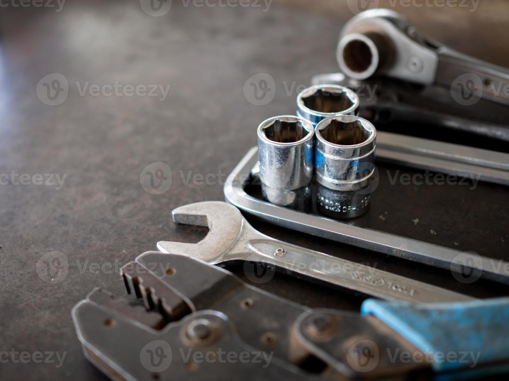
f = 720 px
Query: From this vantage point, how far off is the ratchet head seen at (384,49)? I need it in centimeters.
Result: I'd say 34.3 cm.
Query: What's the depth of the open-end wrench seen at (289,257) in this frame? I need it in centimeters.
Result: Maybe 26.7 cm.
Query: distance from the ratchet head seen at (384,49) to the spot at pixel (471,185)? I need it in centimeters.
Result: My estimate is 8.0 cm.
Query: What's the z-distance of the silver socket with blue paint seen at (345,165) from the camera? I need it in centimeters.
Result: Roughly 26.5 cm.
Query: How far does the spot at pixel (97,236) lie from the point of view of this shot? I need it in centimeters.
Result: 29.5 cm or so.
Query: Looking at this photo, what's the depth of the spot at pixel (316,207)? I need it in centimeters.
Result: Close to 29.3 cm.
